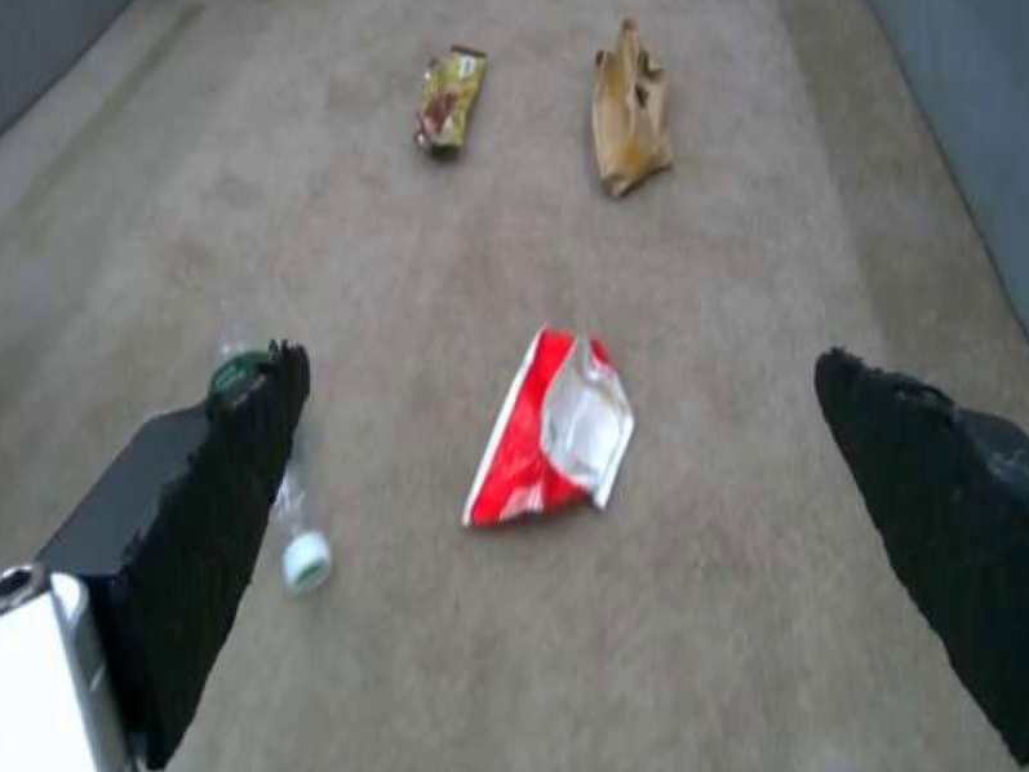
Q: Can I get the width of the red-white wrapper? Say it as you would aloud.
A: ten centimetres
